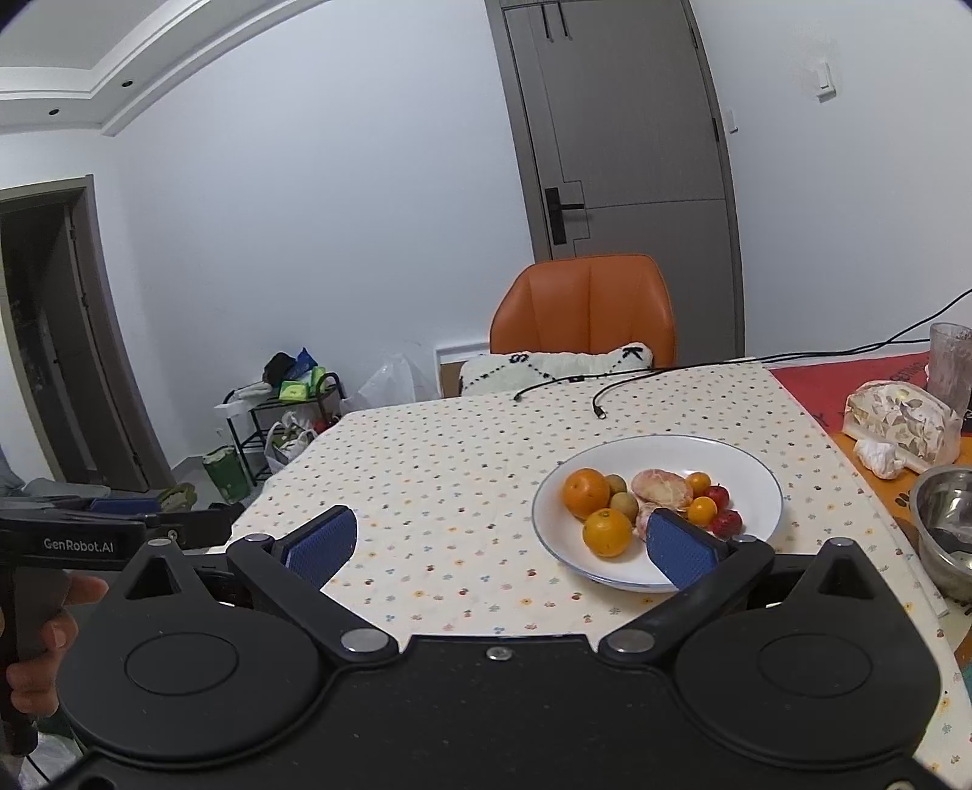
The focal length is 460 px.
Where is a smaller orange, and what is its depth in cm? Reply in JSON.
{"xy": [605, 527], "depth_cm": 32.7}
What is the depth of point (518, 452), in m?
0.54
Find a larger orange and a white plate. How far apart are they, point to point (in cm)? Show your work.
Larger orange: at (585, 492), depth ≈ 37.1 cm
White plate: at (754, 489), depth ≈ 33.8 cm
Offset across the image ≈ 14.5 cm
Depth offset = 37.1 - 33.8 = 3.3 cm
Total distance = √(offset across the image² + depth offset²) = √(14.5² + 3.3²) = 14.9 cm
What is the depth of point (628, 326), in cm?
103.6
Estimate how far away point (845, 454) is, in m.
0.38
